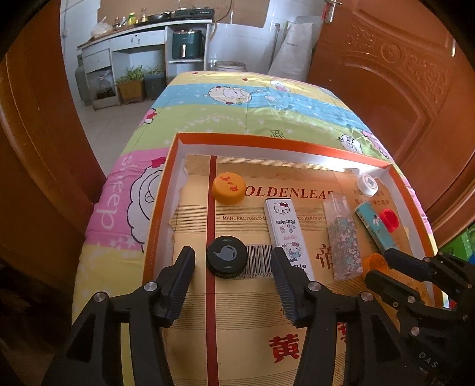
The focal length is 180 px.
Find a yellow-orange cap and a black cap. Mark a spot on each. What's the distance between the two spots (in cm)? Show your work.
Yellow-orange cap: pixel (229, 188), depth ≈ 15.7 cm
Black cap: pixel (227, 260), depth ≈ 12.0 cm
Difference across the image ≈ 5.2 cm
Depth difference = 15.7 − 12.0 = 3.7 cm
Straight-line distance = √(difference across the image² + depth difference²) = √(5.2² + 3.7²) = 6.4 cm
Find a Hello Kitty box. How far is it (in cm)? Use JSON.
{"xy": [288, 235], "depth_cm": 13.6}
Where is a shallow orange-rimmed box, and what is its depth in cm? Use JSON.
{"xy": [160, 190], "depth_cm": 12.6}
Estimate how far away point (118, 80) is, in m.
1.15
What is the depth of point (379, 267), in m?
0.12
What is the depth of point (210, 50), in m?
1.33
